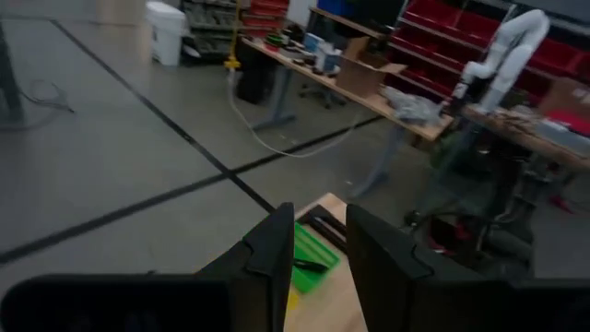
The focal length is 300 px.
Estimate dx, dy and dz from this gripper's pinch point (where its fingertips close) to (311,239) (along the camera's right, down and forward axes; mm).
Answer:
(25, 155, 626)

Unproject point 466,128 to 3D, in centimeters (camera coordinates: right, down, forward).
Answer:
(119.3, -28.0, 208.0)

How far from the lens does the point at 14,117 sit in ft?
6.823

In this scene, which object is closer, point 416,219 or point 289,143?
point 416,219

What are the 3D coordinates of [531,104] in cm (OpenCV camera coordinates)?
(190.7, -51.9, 239.9)

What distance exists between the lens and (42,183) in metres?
1.691

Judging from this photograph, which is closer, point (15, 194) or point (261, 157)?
point (15, 194)

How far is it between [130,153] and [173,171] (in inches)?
13.95

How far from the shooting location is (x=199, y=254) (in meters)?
1.637

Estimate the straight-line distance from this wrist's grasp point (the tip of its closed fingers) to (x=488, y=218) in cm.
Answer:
70.0

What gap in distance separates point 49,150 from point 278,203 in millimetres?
1550

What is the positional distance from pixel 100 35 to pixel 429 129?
4.070m

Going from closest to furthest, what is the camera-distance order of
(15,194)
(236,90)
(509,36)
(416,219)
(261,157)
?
(15,194), (509,36), (416,219), (261,157), (236,90)

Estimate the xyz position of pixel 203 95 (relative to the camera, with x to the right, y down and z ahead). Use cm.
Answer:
(-104.3, -81.3, 331.4)

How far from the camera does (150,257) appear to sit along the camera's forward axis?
1530 millimetres

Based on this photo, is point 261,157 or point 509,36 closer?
point 509,36

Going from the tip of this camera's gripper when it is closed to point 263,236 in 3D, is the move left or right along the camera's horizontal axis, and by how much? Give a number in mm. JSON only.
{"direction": "left", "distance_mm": 19}

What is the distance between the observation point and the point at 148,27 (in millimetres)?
4584

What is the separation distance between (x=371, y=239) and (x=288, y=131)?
315.8 cm

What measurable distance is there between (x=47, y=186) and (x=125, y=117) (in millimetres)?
973

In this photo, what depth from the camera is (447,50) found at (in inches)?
154.56

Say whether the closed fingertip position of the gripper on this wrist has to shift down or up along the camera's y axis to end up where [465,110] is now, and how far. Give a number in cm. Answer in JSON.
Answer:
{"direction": "up", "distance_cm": 41.5}

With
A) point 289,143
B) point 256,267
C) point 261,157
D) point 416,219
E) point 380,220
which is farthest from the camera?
point 289,143

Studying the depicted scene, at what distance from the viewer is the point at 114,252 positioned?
1491mm

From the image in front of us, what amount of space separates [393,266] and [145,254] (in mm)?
1724

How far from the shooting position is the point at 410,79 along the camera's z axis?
3.783m

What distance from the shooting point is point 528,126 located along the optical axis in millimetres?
1897
